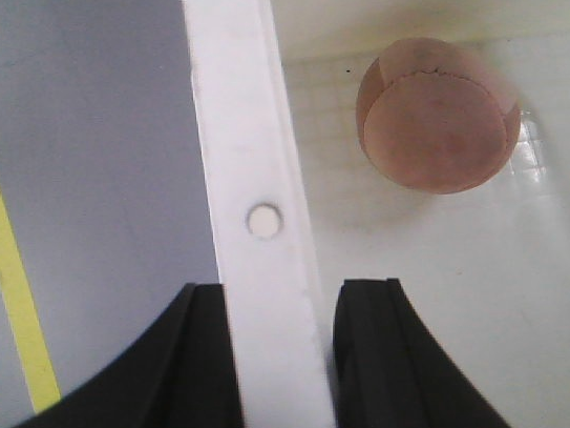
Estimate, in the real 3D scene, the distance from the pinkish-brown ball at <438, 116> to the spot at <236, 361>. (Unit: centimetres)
Around 20.5 centimeters.

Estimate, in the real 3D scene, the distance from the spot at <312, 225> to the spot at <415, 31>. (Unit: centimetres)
Around 13.4 centimeters.

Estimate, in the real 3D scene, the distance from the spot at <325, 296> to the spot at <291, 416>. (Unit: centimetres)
Around 22.1 centimeters.

